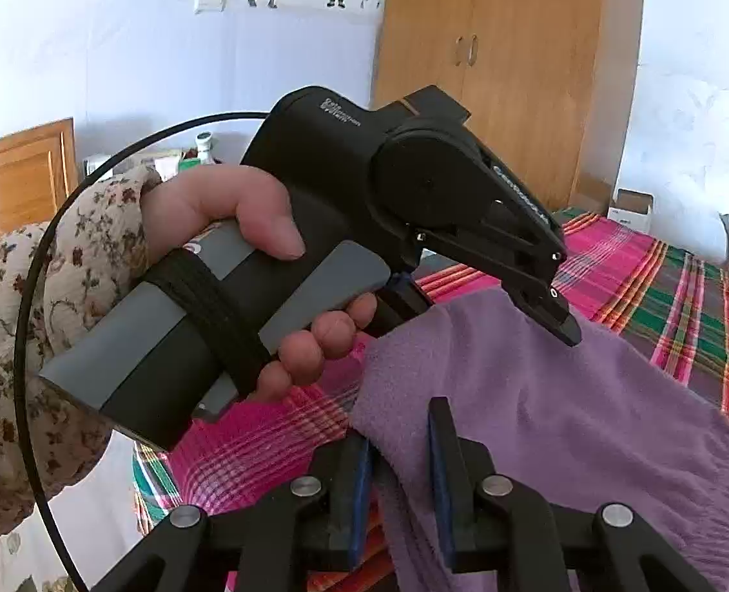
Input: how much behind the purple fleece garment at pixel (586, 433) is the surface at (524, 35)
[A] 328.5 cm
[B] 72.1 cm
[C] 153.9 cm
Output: [B]
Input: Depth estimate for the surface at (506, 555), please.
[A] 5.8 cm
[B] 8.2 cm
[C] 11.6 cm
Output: [A]
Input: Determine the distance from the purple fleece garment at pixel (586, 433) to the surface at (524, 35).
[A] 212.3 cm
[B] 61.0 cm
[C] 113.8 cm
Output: [C]
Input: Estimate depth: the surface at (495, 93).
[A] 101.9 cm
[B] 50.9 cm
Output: [A]
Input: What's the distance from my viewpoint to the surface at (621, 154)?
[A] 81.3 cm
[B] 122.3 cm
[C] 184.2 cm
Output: [B]
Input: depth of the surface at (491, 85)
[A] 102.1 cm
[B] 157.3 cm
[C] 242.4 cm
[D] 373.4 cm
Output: [A]
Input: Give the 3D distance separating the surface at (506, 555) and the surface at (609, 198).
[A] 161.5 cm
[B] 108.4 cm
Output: [A]
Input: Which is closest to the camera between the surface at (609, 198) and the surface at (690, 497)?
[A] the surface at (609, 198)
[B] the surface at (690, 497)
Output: [B]
